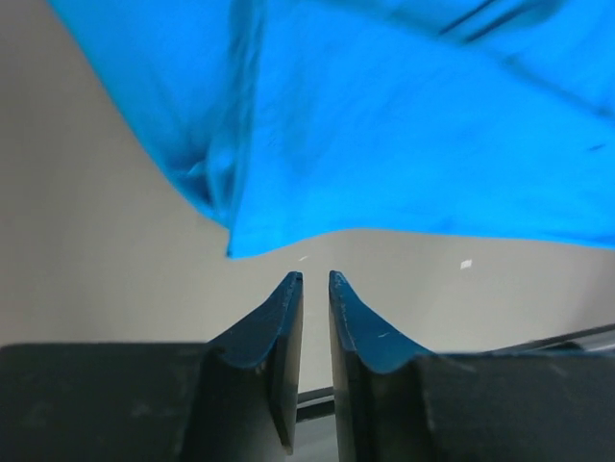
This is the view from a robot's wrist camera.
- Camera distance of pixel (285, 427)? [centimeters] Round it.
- I'd estimate 8 centimeters.
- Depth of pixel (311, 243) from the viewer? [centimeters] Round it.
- That's 25 centimeters.
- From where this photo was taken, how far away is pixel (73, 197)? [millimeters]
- Close to 193 millimeters.
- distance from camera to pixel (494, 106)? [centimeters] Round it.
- It's roughly 21 centimeters from the lens.
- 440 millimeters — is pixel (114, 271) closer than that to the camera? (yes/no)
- Yes
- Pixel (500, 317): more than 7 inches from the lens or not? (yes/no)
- Yes
